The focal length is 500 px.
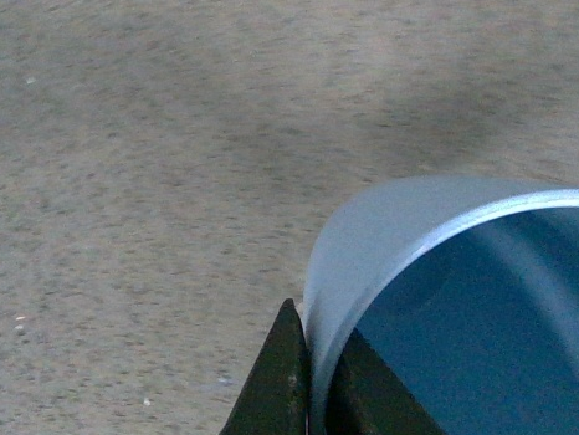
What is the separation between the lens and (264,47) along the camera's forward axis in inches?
10.58

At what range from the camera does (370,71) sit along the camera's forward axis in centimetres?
26.9

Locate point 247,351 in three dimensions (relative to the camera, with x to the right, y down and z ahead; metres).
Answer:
(-0.022, 0.071, 0.262)

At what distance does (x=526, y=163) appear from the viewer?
268 millimetres

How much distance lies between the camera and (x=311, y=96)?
268 mm

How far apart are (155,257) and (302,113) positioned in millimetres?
110

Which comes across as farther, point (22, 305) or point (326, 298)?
point (22, 305)

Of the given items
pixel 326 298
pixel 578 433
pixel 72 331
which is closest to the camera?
pixel 326 298

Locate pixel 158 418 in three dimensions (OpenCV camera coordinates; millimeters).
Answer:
(-70, 107, 260)

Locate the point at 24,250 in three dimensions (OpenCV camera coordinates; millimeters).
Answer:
(-145, 18, 262)

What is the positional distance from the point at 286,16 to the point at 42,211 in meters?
0.17

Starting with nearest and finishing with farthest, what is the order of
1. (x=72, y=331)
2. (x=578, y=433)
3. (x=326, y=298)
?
(x=326, y=298) < (x=578, y=433) < (x=72, y=331)

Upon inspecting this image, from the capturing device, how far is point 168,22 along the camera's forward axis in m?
0.27

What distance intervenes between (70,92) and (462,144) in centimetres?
21.5

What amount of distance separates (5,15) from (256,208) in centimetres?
17.9

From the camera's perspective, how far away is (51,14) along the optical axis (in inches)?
10.54

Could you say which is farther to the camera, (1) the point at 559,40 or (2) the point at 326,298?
(1) the point at 559,40

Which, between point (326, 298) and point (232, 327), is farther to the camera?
point (232, 327)

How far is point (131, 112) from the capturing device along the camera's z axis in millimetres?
266

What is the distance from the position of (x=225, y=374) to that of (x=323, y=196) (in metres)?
0.11

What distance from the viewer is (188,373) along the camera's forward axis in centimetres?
26.1

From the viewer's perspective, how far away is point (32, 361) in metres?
0.26

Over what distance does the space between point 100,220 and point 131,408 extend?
102mm
